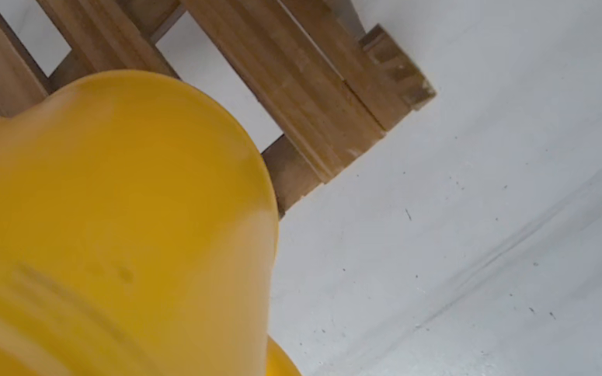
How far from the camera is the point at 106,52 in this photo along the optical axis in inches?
6.92

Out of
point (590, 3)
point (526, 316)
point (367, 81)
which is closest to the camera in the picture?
point (367, 81)

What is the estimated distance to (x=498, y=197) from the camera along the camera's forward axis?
1.033ft

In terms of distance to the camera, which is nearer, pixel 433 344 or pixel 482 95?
pixel 482 95

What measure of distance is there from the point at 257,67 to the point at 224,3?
0.074 ft

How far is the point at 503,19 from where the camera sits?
300mm

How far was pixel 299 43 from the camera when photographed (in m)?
0.17

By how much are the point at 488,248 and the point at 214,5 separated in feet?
0.71

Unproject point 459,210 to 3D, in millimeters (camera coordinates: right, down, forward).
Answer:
(83, 11, 318)

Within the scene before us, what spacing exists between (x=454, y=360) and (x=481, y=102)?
0.455ft

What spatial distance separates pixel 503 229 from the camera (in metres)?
0.32

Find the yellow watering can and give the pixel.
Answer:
(29, 264)

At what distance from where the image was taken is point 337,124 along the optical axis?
0.558 feet

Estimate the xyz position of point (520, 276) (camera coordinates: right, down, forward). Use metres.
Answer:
(0.114, 0.044, 0.320)

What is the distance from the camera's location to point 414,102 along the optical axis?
16.5cm

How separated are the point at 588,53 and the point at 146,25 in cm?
23.0

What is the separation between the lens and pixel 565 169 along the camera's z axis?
308 mm

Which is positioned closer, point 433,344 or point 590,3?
point 590,3
